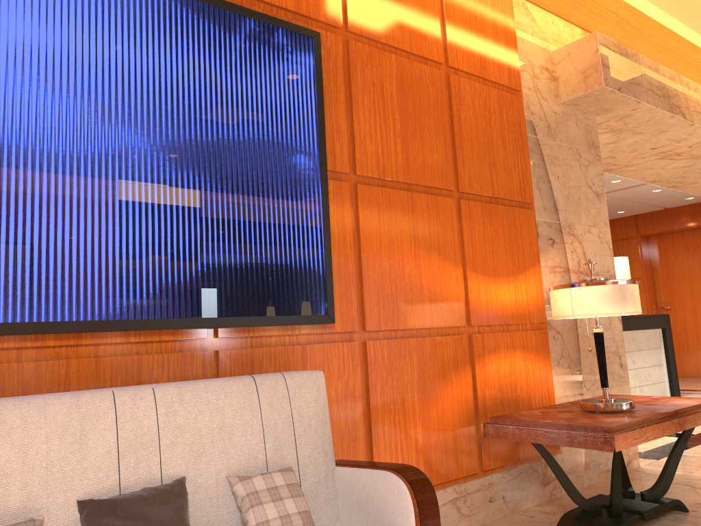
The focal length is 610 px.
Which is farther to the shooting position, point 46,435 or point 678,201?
point 678,201

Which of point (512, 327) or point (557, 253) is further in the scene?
point (557, 253)

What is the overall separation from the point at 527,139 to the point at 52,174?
3157 mm

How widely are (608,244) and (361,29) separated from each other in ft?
8.82

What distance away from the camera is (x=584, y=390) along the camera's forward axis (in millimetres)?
4205

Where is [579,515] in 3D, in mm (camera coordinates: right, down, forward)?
(1181, 1426, 3128)

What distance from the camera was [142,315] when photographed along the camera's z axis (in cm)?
227

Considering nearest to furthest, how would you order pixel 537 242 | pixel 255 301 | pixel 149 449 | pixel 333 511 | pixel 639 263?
pixel 149 449 < pixel 333 511 < pixel 255 301 < pixel 537 242 < pixel 639 263

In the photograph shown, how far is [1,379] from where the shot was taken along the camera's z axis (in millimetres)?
1997

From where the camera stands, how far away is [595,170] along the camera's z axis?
189 inches

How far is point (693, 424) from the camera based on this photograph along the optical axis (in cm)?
313

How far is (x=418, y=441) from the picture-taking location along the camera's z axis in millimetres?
3102

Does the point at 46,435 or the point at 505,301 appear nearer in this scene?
the point at 46,435

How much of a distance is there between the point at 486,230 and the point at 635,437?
4.72ft

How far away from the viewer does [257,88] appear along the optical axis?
2761mm

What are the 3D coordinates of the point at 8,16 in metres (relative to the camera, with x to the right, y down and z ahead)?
(-1.21, -0.79, 2.14)

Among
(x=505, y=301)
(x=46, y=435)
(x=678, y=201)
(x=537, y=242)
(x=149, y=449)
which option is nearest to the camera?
(x=46, y=435)

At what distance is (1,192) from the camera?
2036 millimetres

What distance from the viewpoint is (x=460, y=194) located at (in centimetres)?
366

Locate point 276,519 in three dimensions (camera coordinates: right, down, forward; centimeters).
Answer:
(-24, 92, 199)

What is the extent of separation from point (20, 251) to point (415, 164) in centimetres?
207

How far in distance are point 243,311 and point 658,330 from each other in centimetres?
753

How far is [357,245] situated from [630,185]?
21.7 feet
